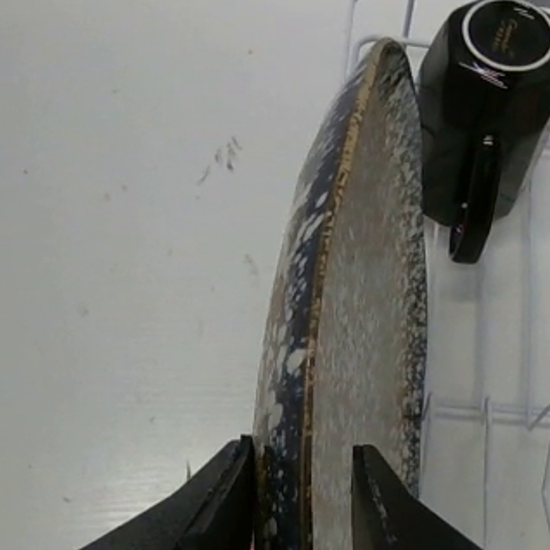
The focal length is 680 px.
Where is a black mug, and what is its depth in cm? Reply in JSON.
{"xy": [495, 61], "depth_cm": 32.4}
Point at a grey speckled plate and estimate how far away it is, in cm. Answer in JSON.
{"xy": [364, 243], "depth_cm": 23.4}
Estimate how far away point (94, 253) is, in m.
0.431
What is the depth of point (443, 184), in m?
0.386
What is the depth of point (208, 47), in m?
0.482
